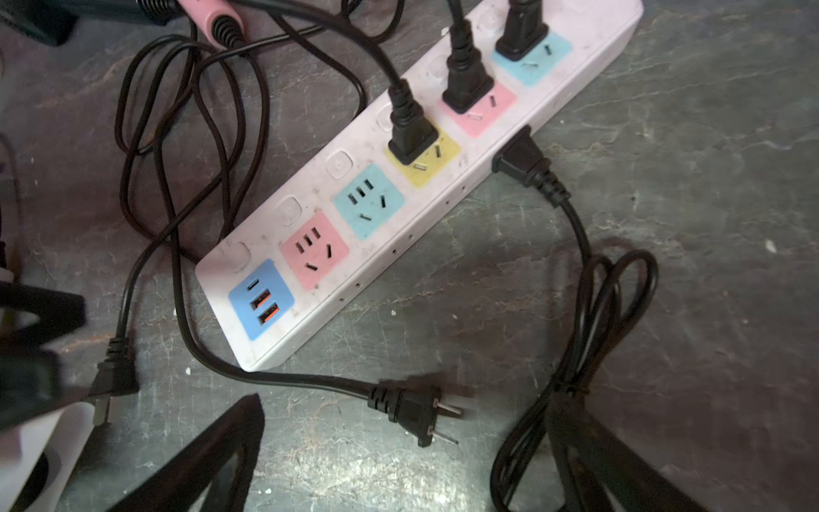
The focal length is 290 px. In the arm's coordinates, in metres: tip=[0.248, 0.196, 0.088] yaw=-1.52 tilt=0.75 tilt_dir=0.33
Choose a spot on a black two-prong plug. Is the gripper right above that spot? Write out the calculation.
Black two-prong plug: at (470, 82)
Where the gripper would land: (438, 378)
Error right in the picture ≈ 0.028 m
Error up in the picture ≈ 0.148 m
Picture right, in the arm's axes = (cos(yaw), sin(yaw)) = (cos(-1.52), sin(-1.52)) = (0.051, -0.999)
Picture up, in the arm's axes = (-sin(yaw), cos(yaw)) = (0.999, 0.051)
Move = error right × picture right + error up × picture up = 0.028 × (0.051, -0.999) + 0.148 × (0.999, 0.051) = (0.149, -0.020) m
Target = tip + move = (0.248, 0.196) + (0.149, -0.020) = (0.397, 0.176) m
Length of the move = √(0.149² + (-0.020)²) = 0.150 m
Lined up (within 0.02 m)? 0.150 ≥ 0.02, so no
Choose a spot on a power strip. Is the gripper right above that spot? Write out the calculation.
Power strip: at (348, 214)
Where the gripper would land: (438, 378)
Error right in the picture ≈ -0.047 m
Error up in the picture ≈ 0.086 m
Picture right, in the arm's axes = (cos(yaw), sin(yaw)) = (cos(-1.52), sin(-1.52)) = (0.051, -0.999)
Picture up, in the arm's axes = (-sin(yaw), cos(yaw)) = (0.999, 0.051)
Move = error right × picture right + error up × picture up = -0.047 × (0.051, -0.999) + 0.086 × (0.999, 0.051) = (0.084, 0.051) m
Target = tip + move = (0.248, 0.196) + (0.084, 0.051) = (0.332, 0.247) m
Length of the move = √(0.084² + 0.051²) = 0.098 m
Lined up (within 0.02 m)? 0.098 ≥ 0.02, so no
